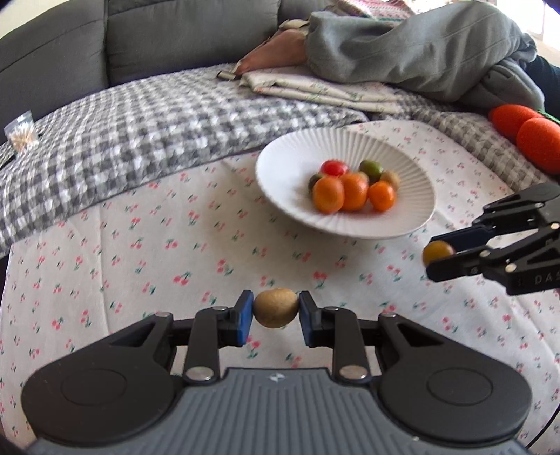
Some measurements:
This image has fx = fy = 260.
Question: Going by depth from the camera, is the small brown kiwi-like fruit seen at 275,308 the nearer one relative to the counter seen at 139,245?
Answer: yes

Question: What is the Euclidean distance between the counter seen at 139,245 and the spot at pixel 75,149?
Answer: 0.212 metres

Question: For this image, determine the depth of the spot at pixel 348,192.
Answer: 0.275 metres

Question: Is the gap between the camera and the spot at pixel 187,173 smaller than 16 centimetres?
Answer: no

